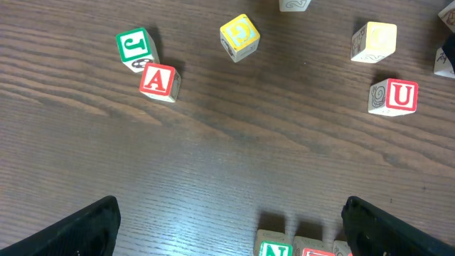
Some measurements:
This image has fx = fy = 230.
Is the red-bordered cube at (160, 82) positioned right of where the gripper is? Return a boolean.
False

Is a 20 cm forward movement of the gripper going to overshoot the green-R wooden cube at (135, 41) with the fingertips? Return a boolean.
True

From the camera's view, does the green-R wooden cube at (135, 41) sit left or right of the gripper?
Left.

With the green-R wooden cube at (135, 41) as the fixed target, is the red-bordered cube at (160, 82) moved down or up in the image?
Up.

